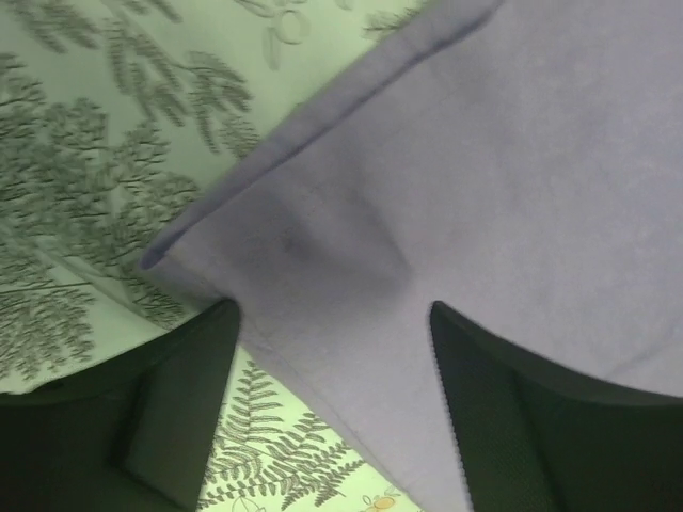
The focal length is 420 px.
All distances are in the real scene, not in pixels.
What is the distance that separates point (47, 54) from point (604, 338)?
0.250 m

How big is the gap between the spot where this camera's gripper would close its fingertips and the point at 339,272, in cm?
1.5

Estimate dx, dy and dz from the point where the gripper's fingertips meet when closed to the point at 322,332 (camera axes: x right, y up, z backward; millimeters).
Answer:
(-3, -11, -17)

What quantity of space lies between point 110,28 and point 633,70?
0.527 feet

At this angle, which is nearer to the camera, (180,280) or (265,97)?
(265,97)

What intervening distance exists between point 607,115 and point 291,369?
0.151 m

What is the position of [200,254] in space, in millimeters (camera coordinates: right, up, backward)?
(-44, 2, -138)

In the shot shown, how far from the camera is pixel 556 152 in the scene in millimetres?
148

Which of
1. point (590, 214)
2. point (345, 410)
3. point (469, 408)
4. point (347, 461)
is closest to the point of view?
point (469, 408)

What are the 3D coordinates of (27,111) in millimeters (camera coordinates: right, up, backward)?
(-80, 39, -107)

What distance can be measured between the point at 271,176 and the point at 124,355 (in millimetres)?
66

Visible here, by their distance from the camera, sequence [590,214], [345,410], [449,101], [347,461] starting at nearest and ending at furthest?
[449,101] → [590,214] → [345,410] → [347,461]

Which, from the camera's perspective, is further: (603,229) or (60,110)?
(603,229)

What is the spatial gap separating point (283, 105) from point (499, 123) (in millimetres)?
72

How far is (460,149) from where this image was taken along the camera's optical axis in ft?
0.459

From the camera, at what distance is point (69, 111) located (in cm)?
11.0

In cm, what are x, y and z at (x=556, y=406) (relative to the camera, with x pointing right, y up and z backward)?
(3.4, -2.2, -6.3)

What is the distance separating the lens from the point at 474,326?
11.5 cm

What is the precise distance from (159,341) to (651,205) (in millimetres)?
192

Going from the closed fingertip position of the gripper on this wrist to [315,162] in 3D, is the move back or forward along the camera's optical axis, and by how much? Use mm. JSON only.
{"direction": "back", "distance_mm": 18}

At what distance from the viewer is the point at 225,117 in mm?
119

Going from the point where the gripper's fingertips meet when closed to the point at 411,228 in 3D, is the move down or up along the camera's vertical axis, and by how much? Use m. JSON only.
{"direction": "up", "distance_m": 0.029}

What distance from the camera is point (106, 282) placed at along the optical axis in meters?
0.136

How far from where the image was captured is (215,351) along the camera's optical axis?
0.126 meters

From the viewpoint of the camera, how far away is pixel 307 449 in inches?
7.91

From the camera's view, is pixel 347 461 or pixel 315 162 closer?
pixel 315 162

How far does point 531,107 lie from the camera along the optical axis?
13.8cm
